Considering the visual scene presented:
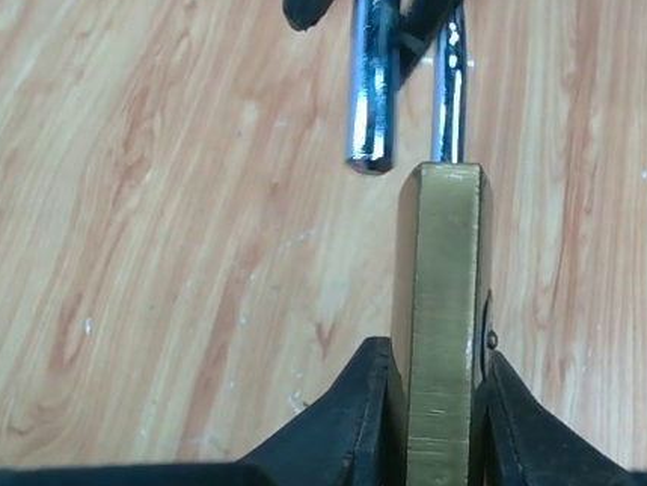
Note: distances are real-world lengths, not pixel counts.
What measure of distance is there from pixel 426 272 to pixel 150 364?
35.5 centimetres

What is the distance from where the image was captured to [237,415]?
1.279ft

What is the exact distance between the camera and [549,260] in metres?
0.389

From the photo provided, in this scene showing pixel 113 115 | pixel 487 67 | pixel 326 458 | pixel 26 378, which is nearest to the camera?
pixel 326 458

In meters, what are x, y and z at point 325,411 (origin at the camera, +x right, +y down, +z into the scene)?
(0.000, 0.024, 0.095)

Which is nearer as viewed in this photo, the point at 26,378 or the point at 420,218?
the point at 420,218

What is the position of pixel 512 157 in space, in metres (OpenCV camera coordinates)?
(0.126, -0.057, 0.425)

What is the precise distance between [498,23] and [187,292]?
0.291m

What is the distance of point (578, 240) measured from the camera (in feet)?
1.280

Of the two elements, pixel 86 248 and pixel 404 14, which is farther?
pixel 86 248

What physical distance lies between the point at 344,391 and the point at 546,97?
390 millimetres

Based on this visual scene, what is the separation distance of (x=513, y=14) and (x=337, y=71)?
0.138m

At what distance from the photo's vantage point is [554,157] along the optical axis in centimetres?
41.9

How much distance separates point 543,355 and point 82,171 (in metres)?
0.335

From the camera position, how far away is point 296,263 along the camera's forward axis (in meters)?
0.424

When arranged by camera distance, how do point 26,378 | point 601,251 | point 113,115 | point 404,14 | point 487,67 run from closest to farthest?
point 404,14
point 601,251
point 26,378
point 487,67
point 113,115

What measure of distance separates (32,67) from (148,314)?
0.231 metres

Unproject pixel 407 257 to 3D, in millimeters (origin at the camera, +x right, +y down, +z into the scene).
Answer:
(12, 2, 92)

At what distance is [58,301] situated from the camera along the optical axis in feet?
1.468

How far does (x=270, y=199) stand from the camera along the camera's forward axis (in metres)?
0.448

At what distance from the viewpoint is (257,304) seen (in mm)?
417

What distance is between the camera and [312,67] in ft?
1.603

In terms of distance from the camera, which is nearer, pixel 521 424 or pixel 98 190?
pixel 521 424
